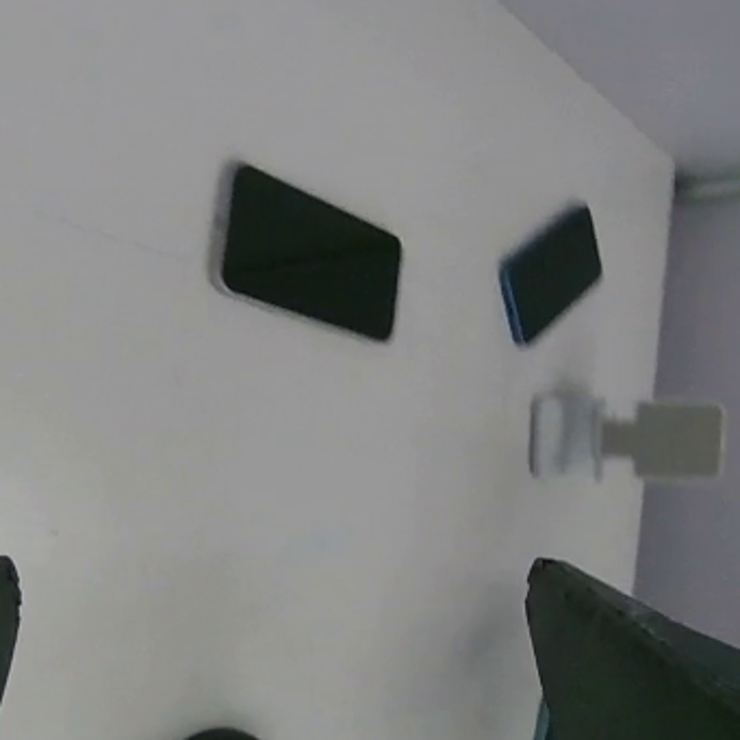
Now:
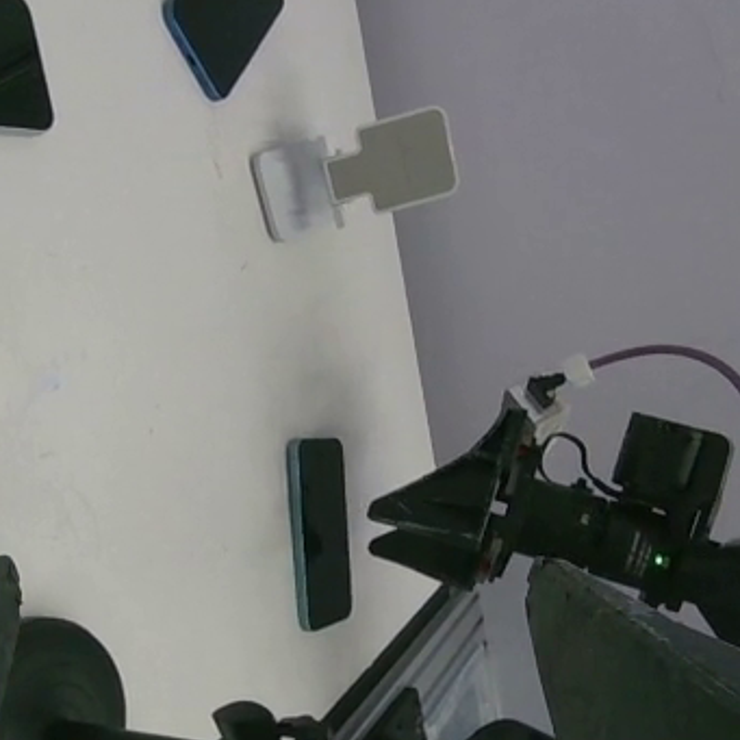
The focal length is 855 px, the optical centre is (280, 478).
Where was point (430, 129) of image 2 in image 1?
[706, 421]
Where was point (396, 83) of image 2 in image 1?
[680, 366]
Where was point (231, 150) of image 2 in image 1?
[519, 390]
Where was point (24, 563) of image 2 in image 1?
[246, 679]
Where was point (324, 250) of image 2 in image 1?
[574, 495]
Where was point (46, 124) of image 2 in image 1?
[385, 338]
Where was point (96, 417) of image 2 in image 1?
[344, 581]
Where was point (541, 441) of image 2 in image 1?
out of view
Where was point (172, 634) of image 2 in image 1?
out of view
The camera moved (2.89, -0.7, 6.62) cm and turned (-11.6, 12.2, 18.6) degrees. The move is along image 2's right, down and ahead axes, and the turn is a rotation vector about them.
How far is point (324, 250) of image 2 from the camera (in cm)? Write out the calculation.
In image 1: (574, 495)
Lens distortion: small
Without the rotation = (574, 495) rotated by (11.6, -12.2, -18.6) degrees = (352, 261)
Shift in x = 352 - 324 = 28 px
Pixels from centre = 352 - 280 = 72 px
Depth = (focal length * move right - pixels from centre * move ahead) / shift = (855 * 2.89 - 72 * 6.62) / 28 = (2470.95 - 476.64) / 28 = 1994.31 / 28 = 71.2 cm
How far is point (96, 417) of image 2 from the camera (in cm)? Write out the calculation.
In image 1: (344, 581)
Lens distortion: small
Without the rotation = (344, 581) rotated by (11.6, -12.2, -18.6) degrees = (165, 413)
Shift in x = 165 - 96 = 69 px
Pixels from centre = 165 - 280 = -115 px
Depth = (focal length * move right - pixels from centre * move ahead) / shift = (855 * 2.89 - (-115) * 6.62) / 69 = (2470.95 - (-761.3)) / 69 = 3232.25 / 69 = 46.8 cm
